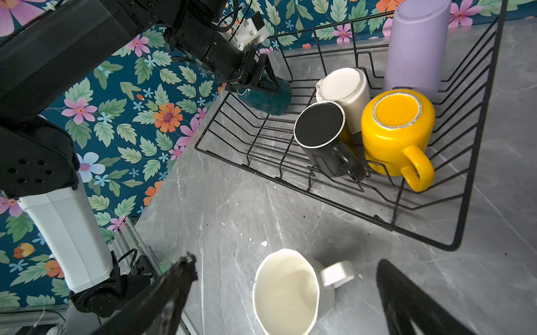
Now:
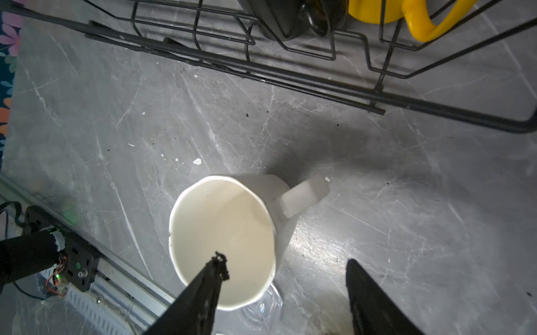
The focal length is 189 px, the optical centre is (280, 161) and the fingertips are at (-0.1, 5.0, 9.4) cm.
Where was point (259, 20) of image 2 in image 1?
[319, 168]
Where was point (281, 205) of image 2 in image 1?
[323, 278]
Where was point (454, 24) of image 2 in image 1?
[438, 181]
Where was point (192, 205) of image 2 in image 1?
[269, 266]
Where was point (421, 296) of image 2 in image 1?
out of view
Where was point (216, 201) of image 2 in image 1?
[280, 271]
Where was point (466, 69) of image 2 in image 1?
[459, 209]
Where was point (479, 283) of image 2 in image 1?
out of view
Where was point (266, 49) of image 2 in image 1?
[321, 178]
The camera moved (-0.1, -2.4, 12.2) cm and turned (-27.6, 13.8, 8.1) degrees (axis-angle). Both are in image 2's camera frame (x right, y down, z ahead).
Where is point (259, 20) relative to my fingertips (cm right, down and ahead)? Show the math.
Match in image 1: (319, 168)
Lens distortion: small, but non-square pixels can throw off triangulation
Estimated depth ≈ 16.3 cm
Right of the camera ≈ -1.9 cm
Down from the camera ≈ -11.5 cm
From the fingertips = (right, down, depth) - fingertips = (-1.9, -11.5, 16.3) - (-0.1, 5.0, 9.4) = (-1.8, -16.5, 6.9) cm
Between the fingers? no
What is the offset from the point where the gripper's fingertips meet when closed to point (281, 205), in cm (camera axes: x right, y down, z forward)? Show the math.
Match in image 1: (323, 278)
Lens distortion: small, but non-square pixels can throw off triangulation
Estimated depth ≈ 12.2 cm
Right of the camera ≈ 0.1 cm
Down from the camera ≈ 2.6 cm
From the fingertips = (right, down, depth) - fingertips = (0.1, 2.6, 12.2) - (-0.1, 5.0, 9.4) = (0.2, -2.4, 2.8) cm
Between the fingers? no
